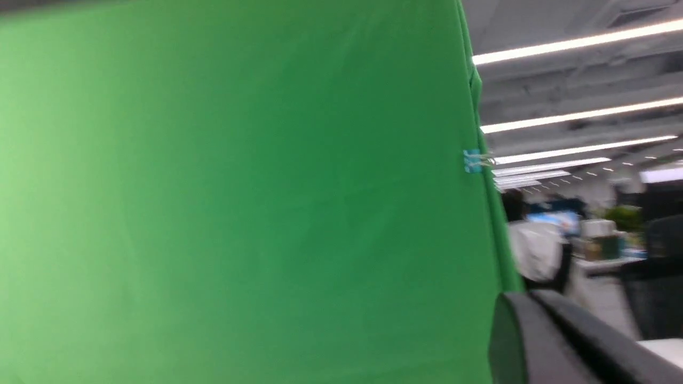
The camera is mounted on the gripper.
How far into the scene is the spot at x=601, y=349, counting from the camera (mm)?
87

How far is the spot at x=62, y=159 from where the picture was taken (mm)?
399

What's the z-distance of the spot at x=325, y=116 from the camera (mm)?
370

